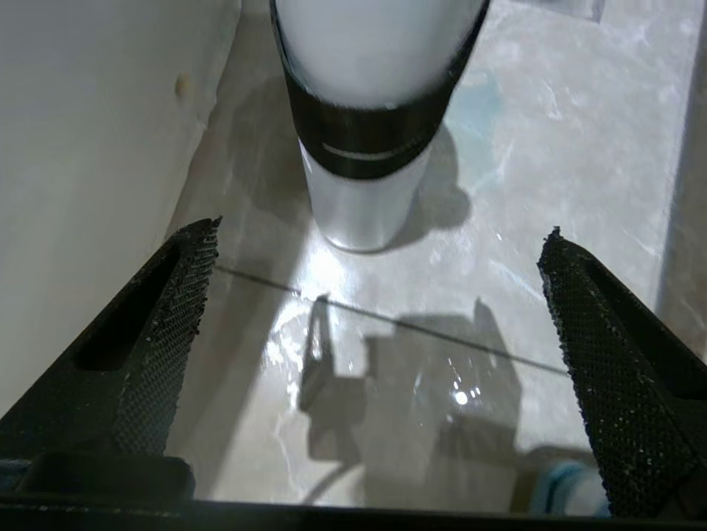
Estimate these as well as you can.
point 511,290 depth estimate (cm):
27.4
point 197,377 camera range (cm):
26.3
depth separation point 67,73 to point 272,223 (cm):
9.0
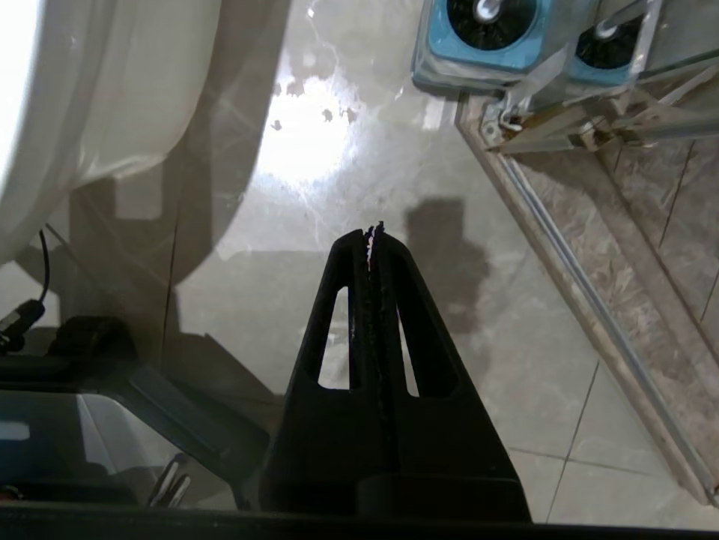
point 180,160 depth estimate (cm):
60.7
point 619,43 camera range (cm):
32.8
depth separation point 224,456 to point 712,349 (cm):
17.1
